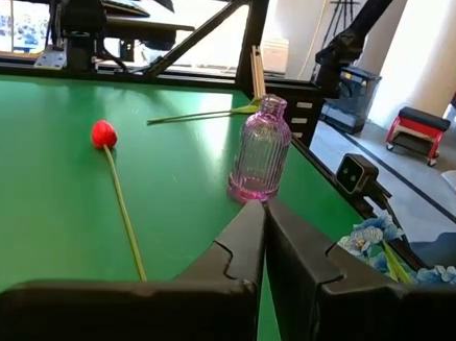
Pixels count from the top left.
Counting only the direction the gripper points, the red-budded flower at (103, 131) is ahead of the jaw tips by 0.350 m.
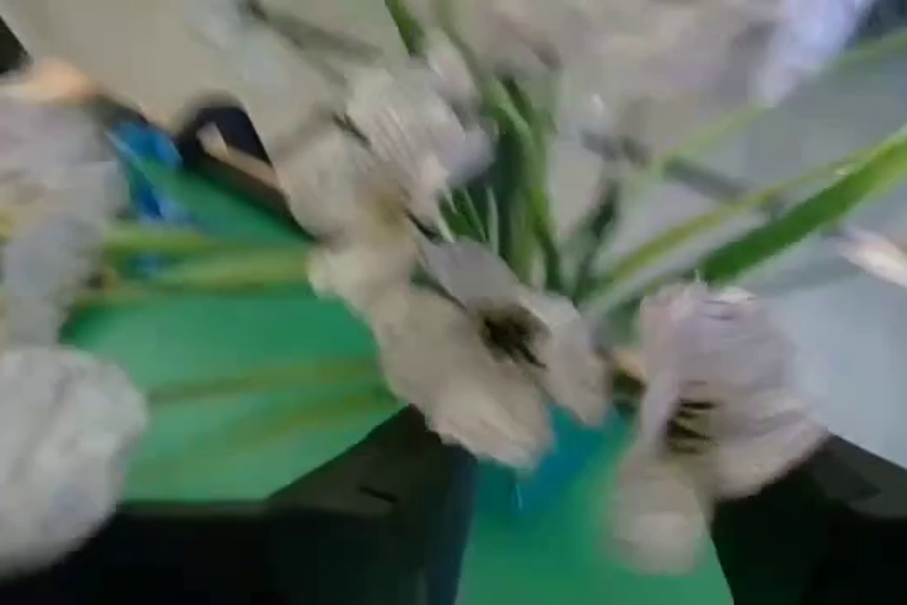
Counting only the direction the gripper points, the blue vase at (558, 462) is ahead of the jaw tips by 0.170 m.
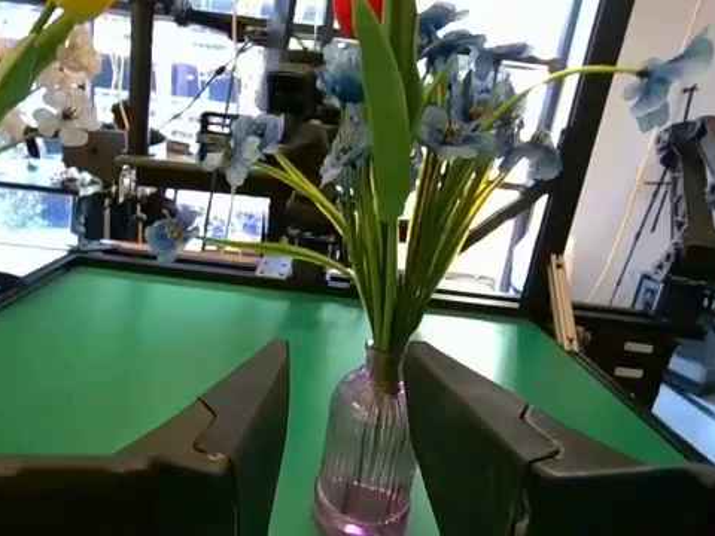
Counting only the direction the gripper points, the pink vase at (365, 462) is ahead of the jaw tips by 0.140 m.
